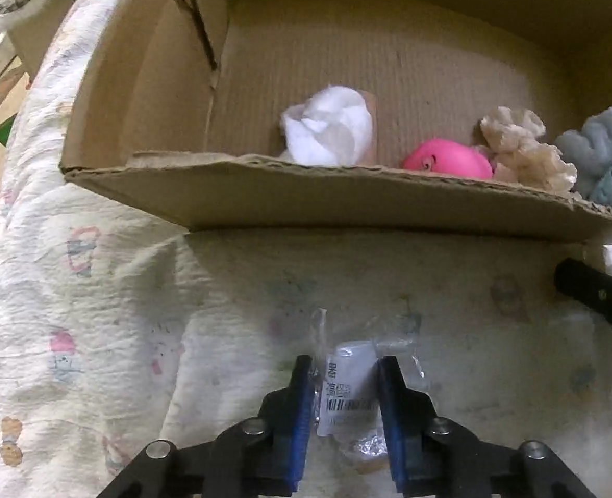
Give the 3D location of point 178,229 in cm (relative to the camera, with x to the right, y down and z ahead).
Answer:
(-5.6, -0.9, 13.2)

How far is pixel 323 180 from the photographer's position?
0.062 m

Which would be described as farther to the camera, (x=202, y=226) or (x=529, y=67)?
(x=529, y=67)

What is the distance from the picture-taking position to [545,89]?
0.563 feet

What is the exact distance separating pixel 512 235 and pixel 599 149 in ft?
0.291

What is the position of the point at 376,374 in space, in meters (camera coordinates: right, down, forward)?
(0.025, 0.045, 0.107)

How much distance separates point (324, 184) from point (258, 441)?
6.4 cm

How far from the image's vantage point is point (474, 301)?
0.131 m

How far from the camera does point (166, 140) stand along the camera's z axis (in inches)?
4.18

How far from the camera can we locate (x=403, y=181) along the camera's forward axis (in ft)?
0.195

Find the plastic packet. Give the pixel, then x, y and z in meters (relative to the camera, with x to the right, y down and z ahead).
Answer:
(350,390), at (0.015, 0.050, 0.105)

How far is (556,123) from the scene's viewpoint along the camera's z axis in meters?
0.169

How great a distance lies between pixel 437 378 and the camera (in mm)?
117

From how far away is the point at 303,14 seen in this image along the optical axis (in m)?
0.167

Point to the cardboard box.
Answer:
[371,197]

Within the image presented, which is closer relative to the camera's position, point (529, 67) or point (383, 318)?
point (383, 318)

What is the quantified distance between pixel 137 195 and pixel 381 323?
100 mm

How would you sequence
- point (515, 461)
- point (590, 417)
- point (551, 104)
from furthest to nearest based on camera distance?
point (551, 104) > point (590, 417) > point (515, 461)

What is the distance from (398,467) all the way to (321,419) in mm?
49
